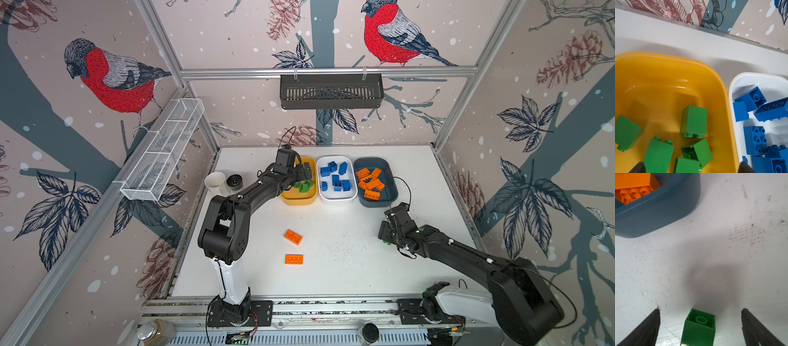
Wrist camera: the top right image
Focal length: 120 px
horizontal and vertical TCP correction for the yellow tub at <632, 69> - 7.7 centimetres to the left, 5.0 centimetres up.
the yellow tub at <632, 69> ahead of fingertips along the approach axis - 9.9 centimetres.
